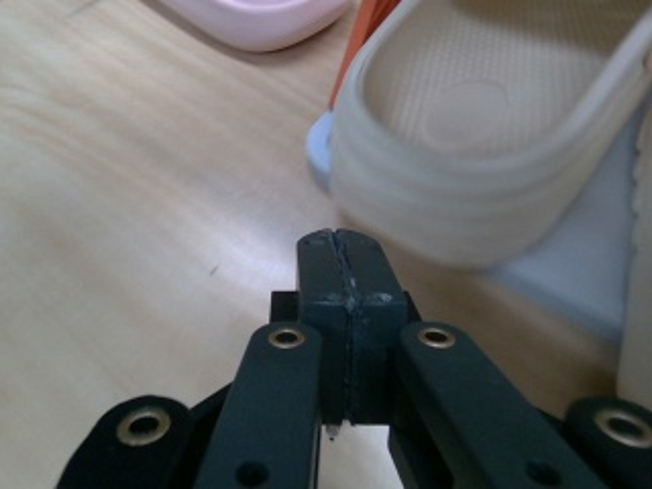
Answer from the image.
Q: Please tell me the depth of the surface at x=514, y=200 as seen from the camera. Give it in cm. Reply in plain English.
A: It's 12.7 centimeters away.
Q: distance from camera to the surface at x=172, y=204? Give it in cm. Reply in plain English.
A: I'd say 19.9 centimeters.
Q: Has the surface at x=284, y=137 got more than 10 centimeters of space between it and the camera?
A: Yes
Q: Estimate the camera's range to the surface at x=76, y=51. Give it in cm. Reply in plain English.
A: Somewhere near 26.7 centimeters.
